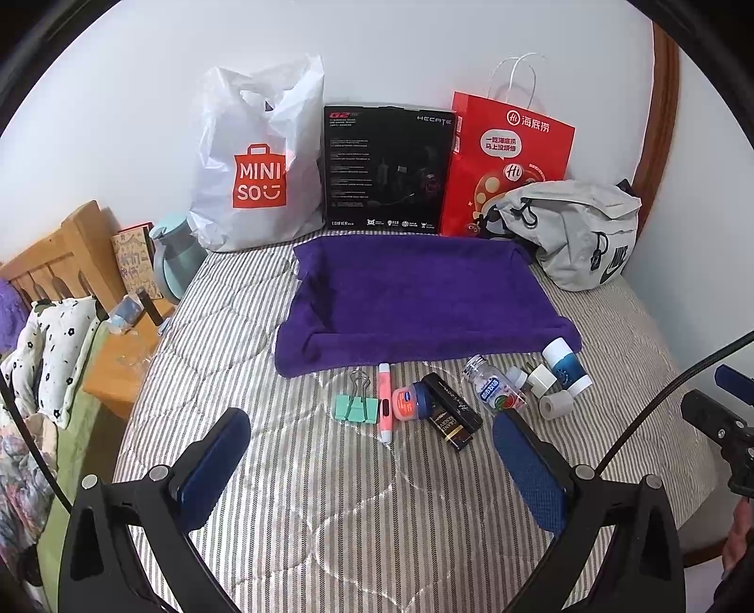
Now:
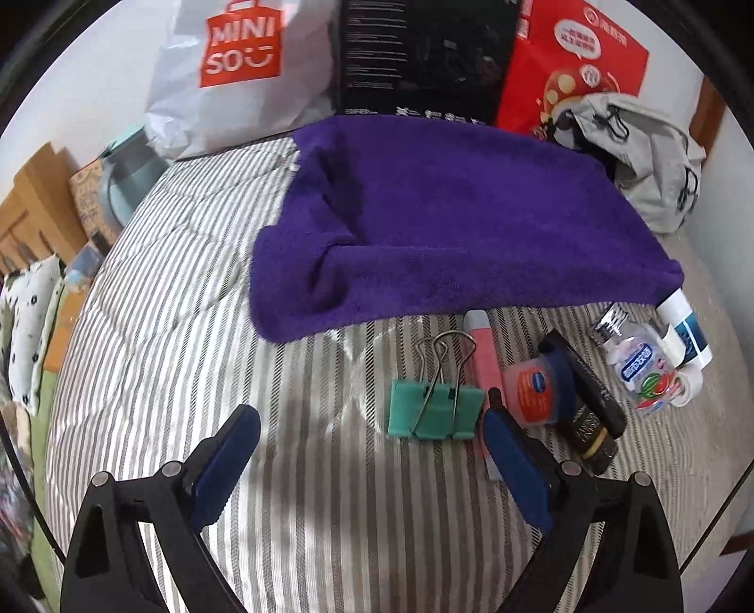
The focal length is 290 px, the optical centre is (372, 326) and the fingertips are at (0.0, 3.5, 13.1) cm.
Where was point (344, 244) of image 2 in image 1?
[320, 332]
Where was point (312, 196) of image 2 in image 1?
[305, 305]
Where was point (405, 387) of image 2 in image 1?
[342, 396]
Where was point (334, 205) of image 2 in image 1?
[316, 309]
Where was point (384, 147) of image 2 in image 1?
[353, 260]
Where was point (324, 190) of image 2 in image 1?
[311, 301]
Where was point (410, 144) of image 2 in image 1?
[370, 258]
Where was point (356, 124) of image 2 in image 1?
[335, 243]
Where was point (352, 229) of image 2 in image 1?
[326, 323]
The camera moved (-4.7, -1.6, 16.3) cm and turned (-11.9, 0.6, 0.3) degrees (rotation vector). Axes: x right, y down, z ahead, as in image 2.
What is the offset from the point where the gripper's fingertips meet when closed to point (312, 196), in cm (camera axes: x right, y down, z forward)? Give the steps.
Same point in image 1: (305, 305)
Lens distortion: too large to triangulate
Estimated depth ~ 15.3 cm
Right of the camera ~ -3.5 cm
Down from the camera ~ -7.5 cm
From the fingertips = (right, down, depth) - fingertips = (-3.5, -7.5, 15.3) - (0.0, 3.5, 13.1) = (-3.5, -11.0, 2.2) cm
Between the fingers? no
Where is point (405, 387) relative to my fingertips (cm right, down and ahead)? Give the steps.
Same point in image 1: (342, 396)
Lens distortion: small
Without the rotation = (342, 396) rotated by (11.9, -0.6, -0.3) degrees = (340, 335)
Disparity in x = 340 - 405 = -65 px
Pixels from centre = 340 - 372 = -32 px
Depth = (focal length * move right - pixels from centre * move ahead) / disparity = (290 * (-4.7) - (-32) * 16.3) / (-65) = (-1363 - (-521.6)) / (-65) = -841.4 / (-65) = 12.9 cm
Right of the camera = (x - centre x) * depth / focal length = (405 - 372) * 12.9 / 290 = 1.5 cm
Down from the camera = (y - centre y) * depth / focal length = (387 - 326) * 12.9 / 290 = 2.7 cm
From the fingertips = (right, down, depth) - fingertips = (1.5, 2.7, 12.9) - (0.0, 3.5, 13.1) = (1.5, -0.8, -0.2) cm
Between the fingers? yes
